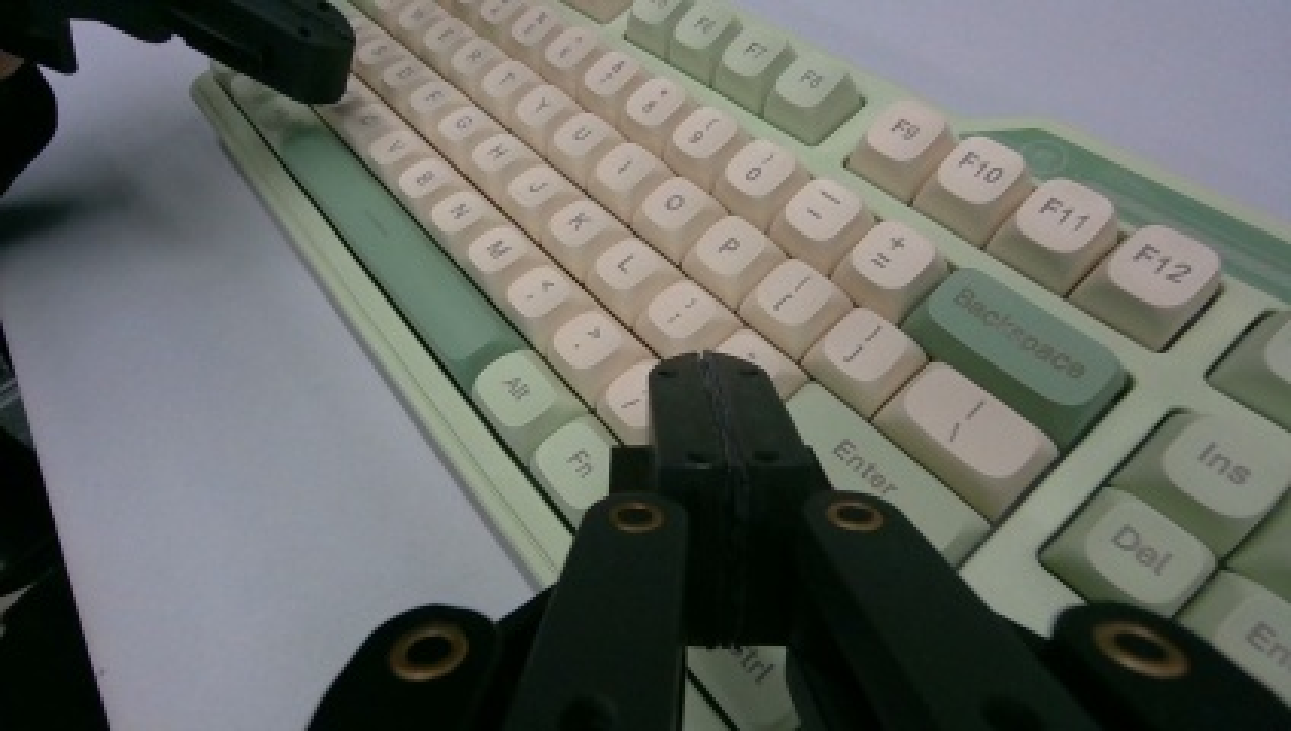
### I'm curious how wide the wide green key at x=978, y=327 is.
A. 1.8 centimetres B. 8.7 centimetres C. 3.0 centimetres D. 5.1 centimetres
A.

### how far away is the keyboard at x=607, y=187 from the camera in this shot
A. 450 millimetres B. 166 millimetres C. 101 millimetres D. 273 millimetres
B.

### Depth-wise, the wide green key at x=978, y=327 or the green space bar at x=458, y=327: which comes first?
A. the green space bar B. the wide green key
B.

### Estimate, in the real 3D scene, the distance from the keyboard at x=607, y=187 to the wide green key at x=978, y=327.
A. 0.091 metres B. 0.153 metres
A.

